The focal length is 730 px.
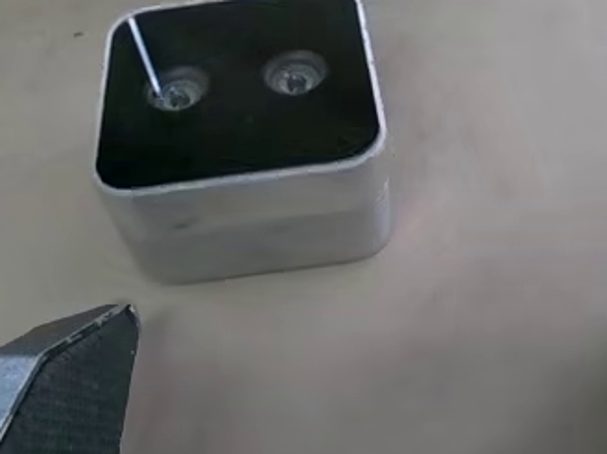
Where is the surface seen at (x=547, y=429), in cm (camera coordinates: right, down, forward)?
(3.3, 2.7, 9.5)

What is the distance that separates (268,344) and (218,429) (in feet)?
0.049

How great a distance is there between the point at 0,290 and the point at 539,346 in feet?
0.271

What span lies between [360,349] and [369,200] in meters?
0.022

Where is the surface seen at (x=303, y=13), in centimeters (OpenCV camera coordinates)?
(0.0, -3.4, 11.8)

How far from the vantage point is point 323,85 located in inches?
4.30

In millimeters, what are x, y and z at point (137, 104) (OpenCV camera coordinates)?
(-25, -18, 110)

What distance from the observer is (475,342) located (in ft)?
0.342

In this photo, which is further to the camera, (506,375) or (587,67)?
(587,67)

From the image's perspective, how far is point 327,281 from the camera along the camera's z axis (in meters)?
0.114

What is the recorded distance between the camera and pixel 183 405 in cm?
10.4

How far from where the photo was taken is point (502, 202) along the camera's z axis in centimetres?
11.8

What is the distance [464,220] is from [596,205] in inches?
0.85

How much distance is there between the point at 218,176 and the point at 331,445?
40mm

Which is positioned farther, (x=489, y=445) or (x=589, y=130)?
(x=589, y=130)

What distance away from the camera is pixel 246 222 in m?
0.106

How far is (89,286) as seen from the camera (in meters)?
0.116

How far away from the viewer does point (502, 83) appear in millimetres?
135

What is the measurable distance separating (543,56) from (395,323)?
0.064m

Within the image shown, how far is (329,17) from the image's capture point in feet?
0.384
